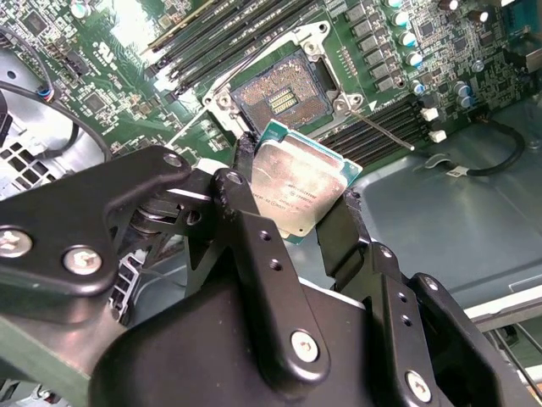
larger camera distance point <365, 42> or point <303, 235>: point <365, 42>
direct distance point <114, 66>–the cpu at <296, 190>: 6.9 inches
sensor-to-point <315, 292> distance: 3.4 inches
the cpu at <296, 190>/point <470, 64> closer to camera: the cpu at <296, 190>
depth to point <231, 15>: 8.4 inches
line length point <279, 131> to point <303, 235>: 2.0 inches
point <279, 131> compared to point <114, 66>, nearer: point <279, 131>
